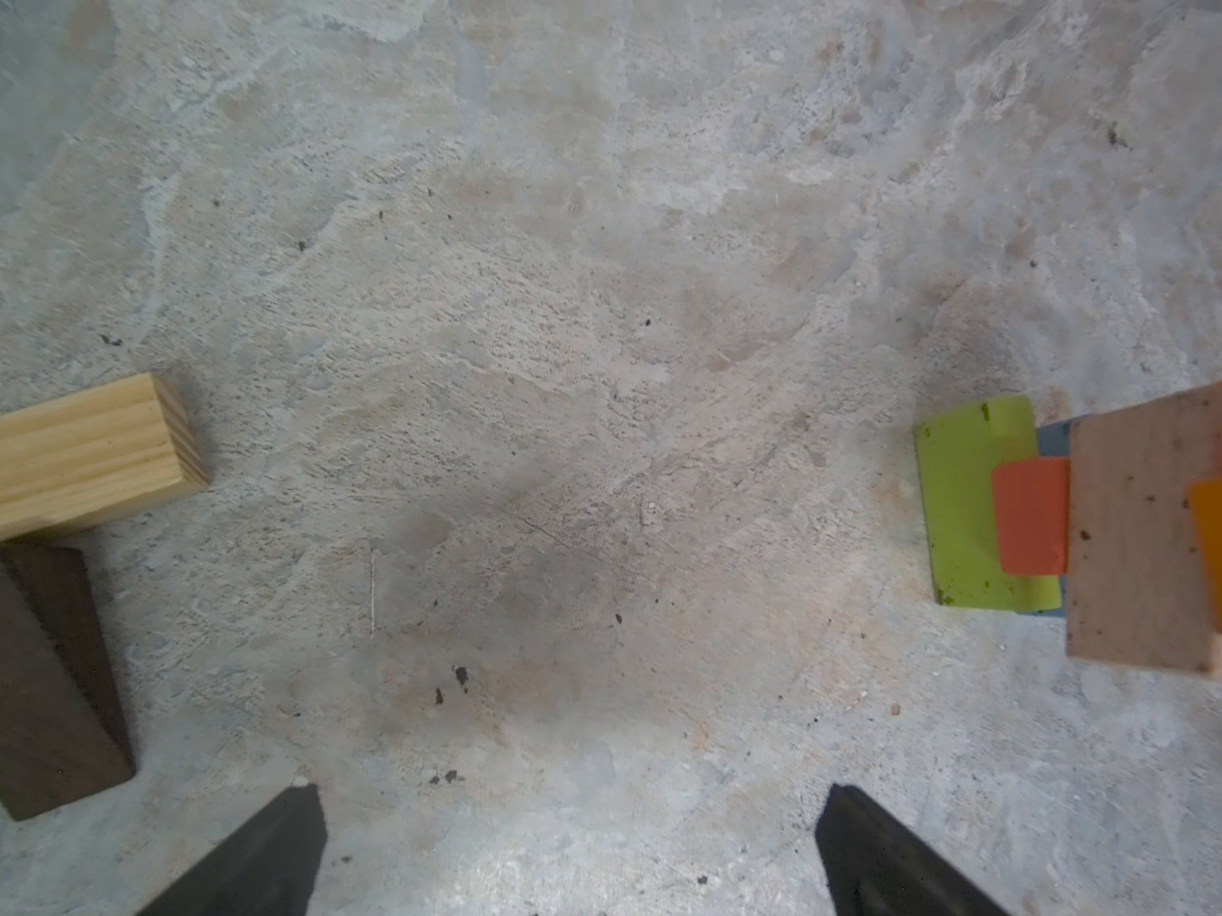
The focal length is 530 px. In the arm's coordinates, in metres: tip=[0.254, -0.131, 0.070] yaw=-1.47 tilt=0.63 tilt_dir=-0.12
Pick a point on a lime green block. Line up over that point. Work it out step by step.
Lime green block: at (982, 435)
Spot straight below the gripper: (531, 724)
Error right in the image ≈ 0.136 m
Error up in the image ≈ 0.081 m
Image right, in the arm's axes = (cos(yaw), sin(yaw)) = (cos(-1.47), sin(-1.47)) = (0.101, -0.995)
Image up, in the arm's axes = (-sin(yaw), cos(yaw)) = (0.995, 0.101)
Move = error right × image right + error up × image up = 0.136 × (0.101, -0.995) + 0.081 × (0.995, 0.101) = (0.094, -0.127) m
New position = tip + move = (0.254, -0.131) + (0.094, -0.127) = (0.348, -0.258) m
Length of the move = √(0.094² + (-0.127)²) = 0.158 m
Lined up before moving (within 0.02 m)? 0.158 ≥ 0.02, so no
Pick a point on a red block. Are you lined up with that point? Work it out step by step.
Red block: at (1029, 485)
Spot straight below the gripper: (531, 724)
Error right in the image ≈ 0.133 m
Error up in the image ≈ 0.063 m
Image right, in the arm's axes = (cos(yaw), sin(yaw)) = (cos(-1.47), sin(-1.47)) = (0.101, -0.995)
Image up, in the arm's axes = (-sin(yaw), cos(yaw)) = (0.995, 0.101)
Move = error right × image right + error up × image up = 0.133 × (0.101, -0.995) + 0.063 × (0.995, 0.101) = (0.076, -0.126) m
New position = tip + move = (0.254, -0.131) + (0.076, -0.126) = (0.330, -0.257) m
Length of the move = √(0.076² + (-0.126)²) = 0.147 m
Lined up (within 0.02 m)? 0.147 ≥ 0.02, so no
